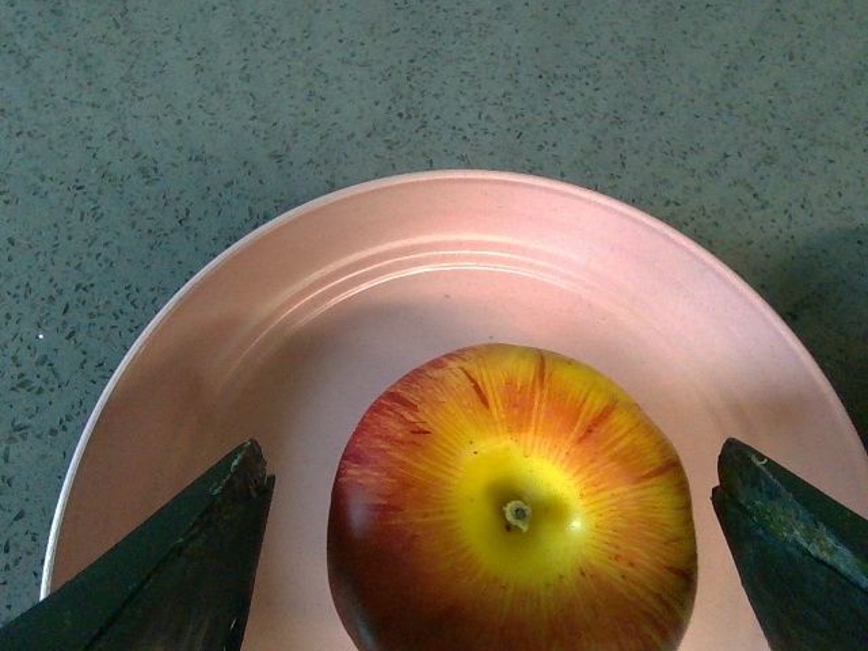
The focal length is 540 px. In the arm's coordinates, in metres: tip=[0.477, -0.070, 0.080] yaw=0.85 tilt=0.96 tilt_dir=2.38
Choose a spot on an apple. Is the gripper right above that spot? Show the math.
Apple: at (510, 511)
Going straight down, the gripper lands at: (481, 447)
Offset right in the picture ≈ 0.003 m
Offset up in the picture ≈ -0.013 m
Picture right, in the arm's axes = (cos(yaw), sin(yaw)) = (cos(0.85), sin(0.85)) = (0.660, 0.751)
Picture up, in the arm's axes = (-sin(yaw), cos(yaw)) = (-0.751, 0.660)
Move = offset right · picture right + offset up · picture up = 0.003 · (0.660, 0.751) + (-0.013) · (-0.751, 0.660) = (0.012, -0.006) m
Target = tip + move = (0.477, -0.070) + (0.012, -0.006) = (0.489, -0.076) m
Distance to move = √(0.012² + (-0.006)²) = 0.013 m
Lined up (within 0.02 m)? 0.013 < 0.02, so yes
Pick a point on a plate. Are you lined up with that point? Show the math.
Plate: at (387, 274)
Going straight down, the gripper lands at: (481, 447)
Offset right in the picture ≈ -0.021 m
Offset up in the picture ≈ 0.063 m
Picture right, in the arm's axes = (cos(yaw), sin(yaw)) = (cos(0.85), sin(0.85)) = (0.660, 0.751)
Picture up, in the arm's axes = (-sin(yaw), cos(yaw)) = (-0.751, 0.660)
Move = offset right · picture right + offset up · picture up = -0.021 · (0.660, 0.751) + 0.063 · (-0.751, 0.660) = (-0.061, 0.026) m
Target = tip + move = (0.477, -0.070) + (-0.061, 0.026) = (0.416, -0.044) m
Distance to move = √((-0.061)² + 0.026²) = 0.066 m
Lined up (within 0.02 m)? 0.066 ≥ 0.02, so no
